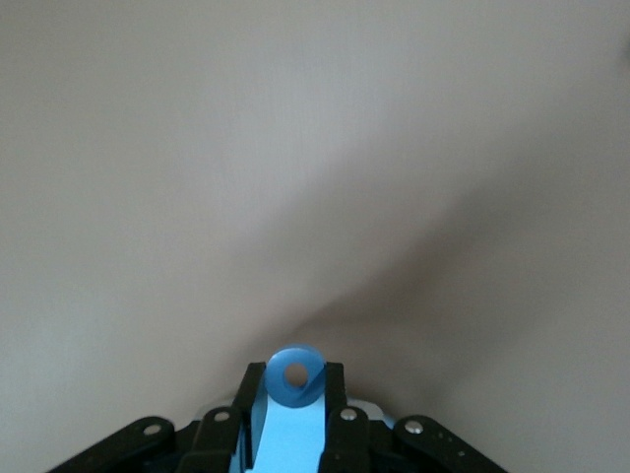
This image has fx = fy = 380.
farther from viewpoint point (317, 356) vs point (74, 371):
Point (74, 371)
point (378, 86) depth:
8.4 in
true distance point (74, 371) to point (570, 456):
13.0 in
